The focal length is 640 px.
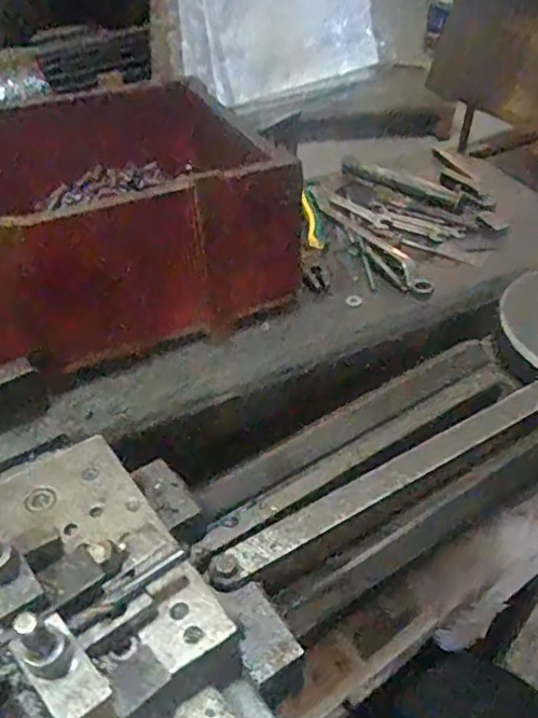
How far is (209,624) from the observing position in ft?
1.15

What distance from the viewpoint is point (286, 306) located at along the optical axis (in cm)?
70.0

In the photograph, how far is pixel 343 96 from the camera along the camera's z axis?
899 millimetres

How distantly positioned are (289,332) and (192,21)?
0.43m

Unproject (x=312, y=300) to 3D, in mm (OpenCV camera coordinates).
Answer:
(48, -63, 711)

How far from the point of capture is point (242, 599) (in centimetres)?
41.8

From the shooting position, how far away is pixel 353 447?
1.833 ft

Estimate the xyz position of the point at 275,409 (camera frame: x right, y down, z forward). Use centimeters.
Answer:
(0.6, 5.0, 63.3)

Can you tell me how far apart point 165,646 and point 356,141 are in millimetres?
748

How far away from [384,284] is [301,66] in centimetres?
33.6

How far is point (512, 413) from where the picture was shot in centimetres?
52.8

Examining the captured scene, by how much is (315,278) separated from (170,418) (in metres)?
0.24

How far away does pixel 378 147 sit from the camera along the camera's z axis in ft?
3.00

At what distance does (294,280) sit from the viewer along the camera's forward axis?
71.6 centimetres

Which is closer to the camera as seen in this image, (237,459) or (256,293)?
(237,459)

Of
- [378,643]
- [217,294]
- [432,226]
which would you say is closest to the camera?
[378,643]

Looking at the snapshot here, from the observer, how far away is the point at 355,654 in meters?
0.54

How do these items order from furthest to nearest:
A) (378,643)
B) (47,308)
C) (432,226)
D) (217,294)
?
1. (432,226)
2. (217,294)
3. (47,308)
4. (378,643)

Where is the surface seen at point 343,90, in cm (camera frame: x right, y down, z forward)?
(10.0, -35.2, 89.1)

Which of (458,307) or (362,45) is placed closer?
(458,307)

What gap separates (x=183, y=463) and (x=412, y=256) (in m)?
0.37

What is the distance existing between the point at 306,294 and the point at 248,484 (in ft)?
0.86

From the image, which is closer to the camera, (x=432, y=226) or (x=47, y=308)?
(x=47, y=308)
